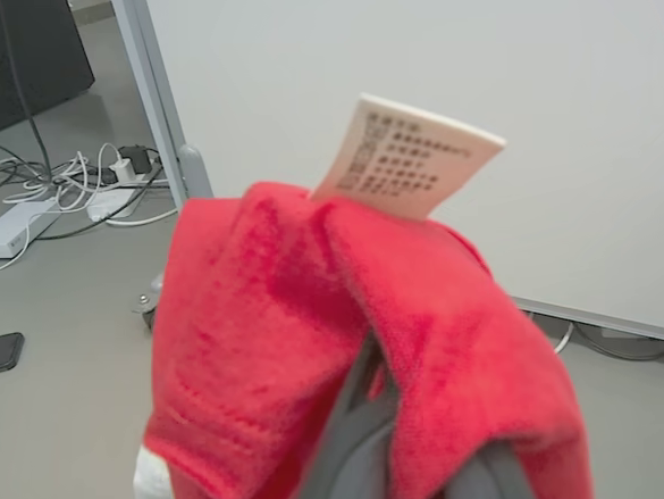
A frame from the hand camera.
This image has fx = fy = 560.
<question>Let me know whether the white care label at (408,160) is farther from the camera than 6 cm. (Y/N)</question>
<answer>Y</answer>
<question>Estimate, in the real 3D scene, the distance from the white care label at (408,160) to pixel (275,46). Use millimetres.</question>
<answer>708</answer>
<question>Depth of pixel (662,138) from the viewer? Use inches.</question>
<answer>21.8</answer>
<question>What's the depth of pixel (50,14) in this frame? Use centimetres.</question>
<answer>191.0</answer>
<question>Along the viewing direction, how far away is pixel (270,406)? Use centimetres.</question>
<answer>8.6</answer>
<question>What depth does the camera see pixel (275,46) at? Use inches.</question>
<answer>29.2</answer>
